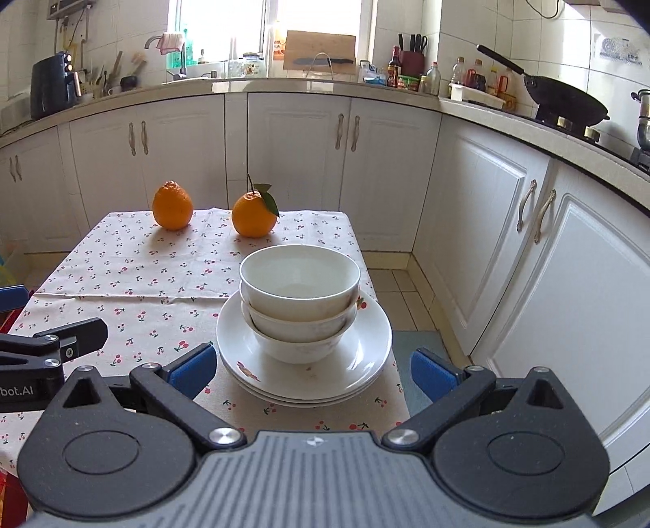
Query: Which sits closer to the camera, the spot at column 268, row 82 or the spot at column 428, row 133, in this frame?
Result: the spot at column 268, row 82
Query: Say how much deeper the spot at column 260, row 143 sits than the spot at column 118, row 319. I need it in mm.
Result: 720 mm
Query: Find the distance between the spot at column 304, row 155 and the camera. I need it in mm.
Result: 1110 mm
Query: How much distance separates the camera from the spot at column 353, row 30 (mm)?
Result: 1219 mm
